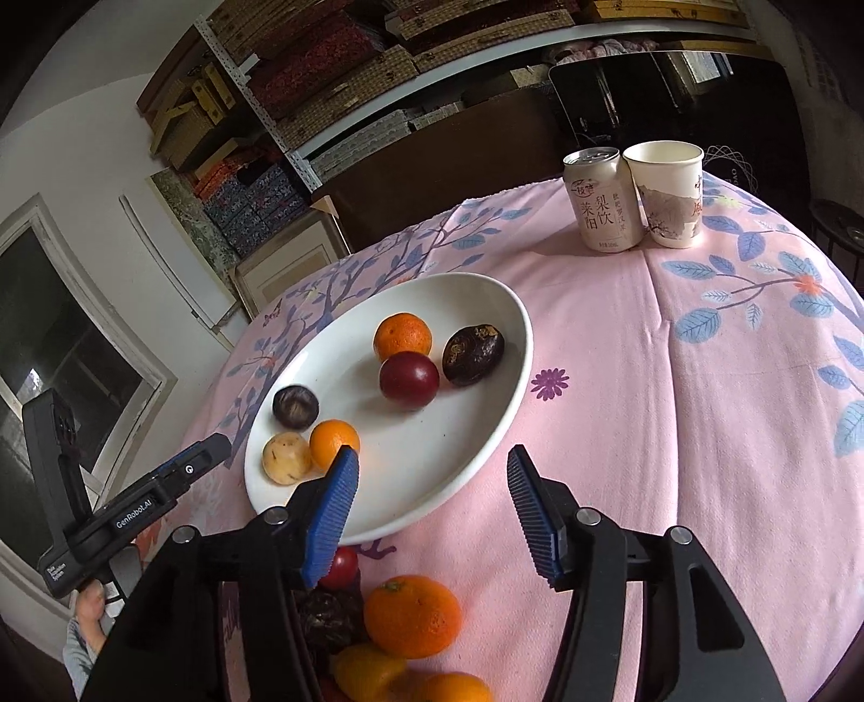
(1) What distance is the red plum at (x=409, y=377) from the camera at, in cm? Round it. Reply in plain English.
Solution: Measured from the camera, the red plum at (x=409, y=377) is 21 centimetres away.
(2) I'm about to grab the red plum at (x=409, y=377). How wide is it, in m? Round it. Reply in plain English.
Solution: Side to side, the width of the red plum at (x=409, y=377) is about 0.04 metres.
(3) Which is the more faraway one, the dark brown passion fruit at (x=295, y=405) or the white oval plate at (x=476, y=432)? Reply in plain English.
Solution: Between the dark brown passion fruit at (x=295, y=405) and the white oval plate at (x=476, y=432), the more distant from the lens is the dark brown passion fruit.
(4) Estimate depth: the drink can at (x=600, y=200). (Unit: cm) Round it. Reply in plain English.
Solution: The drink can at (x=600, y=200) is at a depth of 23 centimetres.
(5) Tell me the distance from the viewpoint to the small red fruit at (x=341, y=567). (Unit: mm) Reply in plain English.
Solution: From the lens, the small red fruit at (x=341, y=567) is about 161 millimetres away.
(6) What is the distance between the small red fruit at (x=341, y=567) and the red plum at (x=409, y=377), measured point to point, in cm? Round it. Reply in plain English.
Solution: The direct distance between the small red fruit at (x=341, y=567) and the red plum at (x=409, y=377) works out to 13 centimetres.
